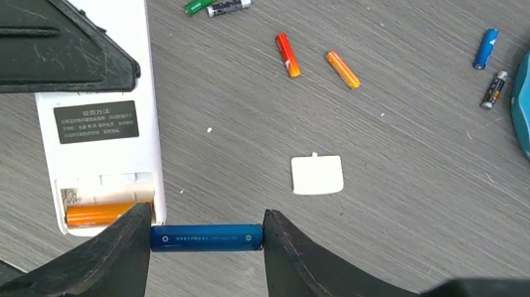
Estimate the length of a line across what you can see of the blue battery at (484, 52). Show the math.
True size ≈ 4.3 cm
Endpoints: (478, 68), (493, 29)
Size in pixels = sqrt((493 - 478)^2 + (68 - 29)^2) = 42 px
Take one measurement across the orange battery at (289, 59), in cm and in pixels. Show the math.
True size ≈ 4.3 cm
Endpoints: (279, 34), (296, 76)
Size in pixels = sqrt((296 - 279)^2 + (76 - 34)^2) = 45 px
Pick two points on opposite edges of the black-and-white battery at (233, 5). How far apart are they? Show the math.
True size ≈ 4.2 cm
Endpoints: (207, 12), (250, 1)
Size in pixels = sqrt((250 - 207)^2 + (12 - 1)^2) = 44 px
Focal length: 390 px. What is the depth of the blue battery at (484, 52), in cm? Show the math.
Depth = focal length * true size / size in pixels = 390 * 4.3 / 42 = 39.9 cm
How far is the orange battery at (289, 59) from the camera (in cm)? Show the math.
Depth = focal length * true size / size in pixels = 390 * 4.3 / 45 = 37.3 cm
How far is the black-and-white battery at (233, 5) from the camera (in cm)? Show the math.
Depth = focal length * true size / size in pixels = 390 * 4.2 / 44 = 37.2 cm
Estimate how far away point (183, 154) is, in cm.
35.7
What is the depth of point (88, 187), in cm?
18.7
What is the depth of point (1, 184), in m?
0.338
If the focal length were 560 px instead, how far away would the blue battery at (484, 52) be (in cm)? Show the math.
Depth = focal length * true size / size in pixels = 560 * 4.3 / 42 = 57.3 cm
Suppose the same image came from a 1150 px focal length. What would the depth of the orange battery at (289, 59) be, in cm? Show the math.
Depth = focal length * true size / size in pixels = 1150 * 4.3 / 45 = 109.9 cm
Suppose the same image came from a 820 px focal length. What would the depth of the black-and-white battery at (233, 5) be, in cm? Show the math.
Depth = focal length * true size / size in pixels = 820 * 4.2 / 44 = 78.3 cm
